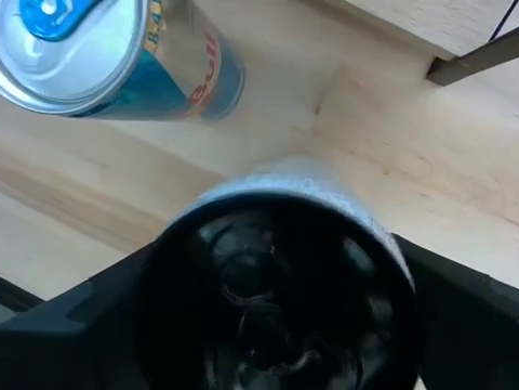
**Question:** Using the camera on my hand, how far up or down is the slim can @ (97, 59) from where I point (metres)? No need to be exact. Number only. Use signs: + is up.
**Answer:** 0.06

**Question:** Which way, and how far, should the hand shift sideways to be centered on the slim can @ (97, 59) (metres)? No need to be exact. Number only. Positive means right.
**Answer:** -0.05

